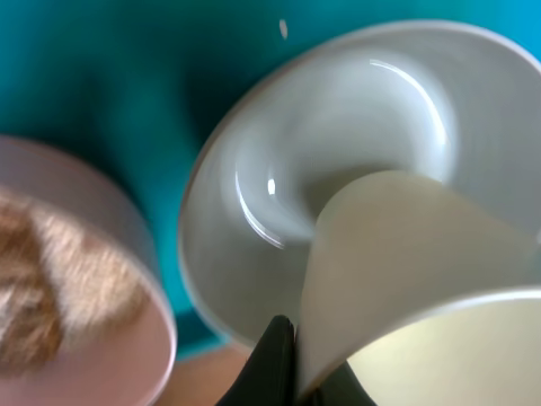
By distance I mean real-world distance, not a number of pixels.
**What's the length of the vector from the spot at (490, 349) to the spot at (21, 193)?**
It's about 0.139 m.

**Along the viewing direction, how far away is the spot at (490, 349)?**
0.107 m, roughly.

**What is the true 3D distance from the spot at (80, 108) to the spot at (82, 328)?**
Estimated: 0.089 m.

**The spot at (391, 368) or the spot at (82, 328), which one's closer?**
The spot at (391, 368) is closer.

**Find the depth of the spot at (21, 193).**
Approximately 0.096 m.

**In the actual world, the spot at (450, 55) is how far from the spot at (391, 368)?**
Looks like 0.108 m.

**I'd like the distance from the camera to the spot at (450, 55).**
That's 0.122 m.

